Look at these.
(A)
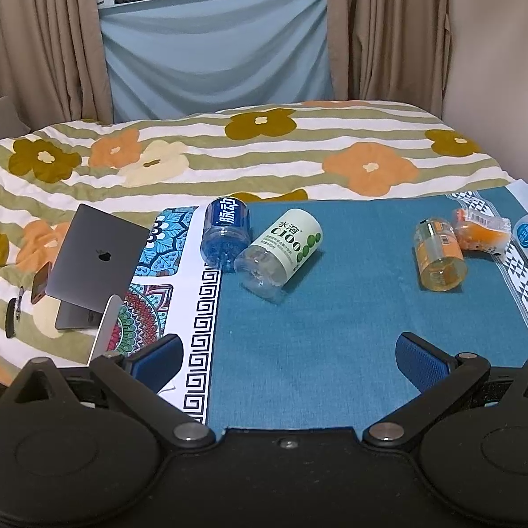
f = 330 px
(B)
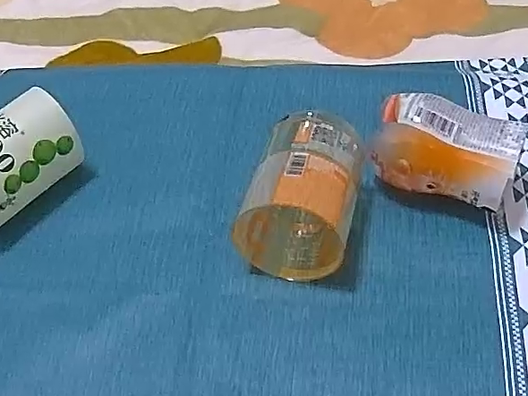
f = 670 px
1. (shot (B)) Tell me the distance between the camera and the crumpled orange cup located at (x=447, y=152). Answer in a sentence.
From the look of it, the crumpled orange cup located at (x=447, y=152) is 36.8 cm from the camera.
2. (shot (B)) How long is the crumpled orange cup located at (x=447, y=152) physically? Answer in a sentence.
Along its longest axis, the crumpled orange cup located at (x=447, y=152) measures 8.1 cm.
